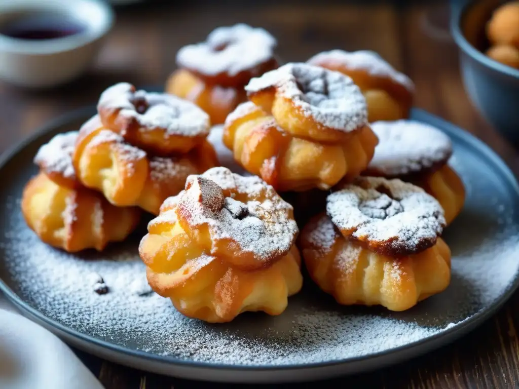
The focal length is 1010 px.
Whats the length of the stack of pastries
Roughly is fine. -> 8 inches
